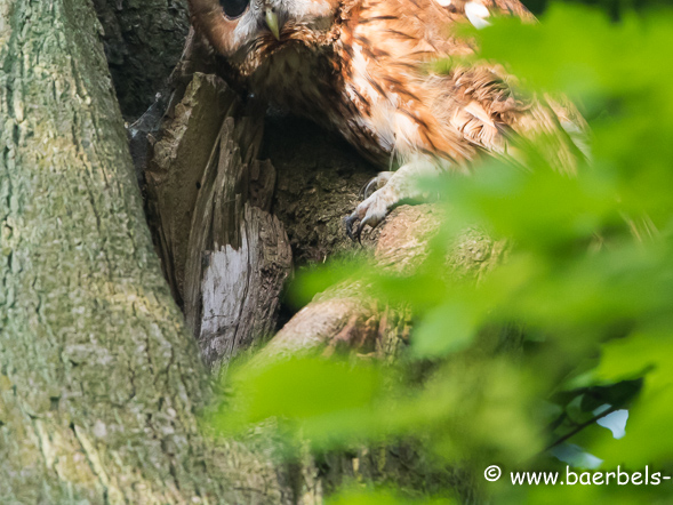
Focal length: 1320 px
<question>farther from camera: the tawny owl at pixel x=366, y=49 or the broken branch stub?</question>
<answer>The tawny owl is deeper.</answer>
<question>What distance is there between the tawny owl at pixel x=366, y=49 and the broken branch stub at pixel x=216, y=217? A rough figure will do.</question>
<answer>Close to 192 millimeters.</answer>
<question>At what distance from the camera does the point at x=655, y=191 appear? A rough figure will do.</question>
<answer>About 402 millimeters from the camera.</answer>
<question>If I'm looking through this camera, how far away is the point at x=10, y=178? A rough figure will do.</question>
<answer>Estimated at 614 millimeters.</answer>
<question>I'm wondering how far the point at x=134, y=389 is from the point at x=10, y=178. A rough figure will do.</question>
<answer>Around 114 millimeters.</answer>
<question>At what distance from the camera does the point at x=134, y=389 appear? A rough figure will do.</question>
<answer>I'd estimate 584 millimeters.</answer>
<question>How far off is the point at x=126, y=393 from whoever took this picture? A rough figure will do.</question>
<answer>Somewhere near 582 millimeters.</answer>
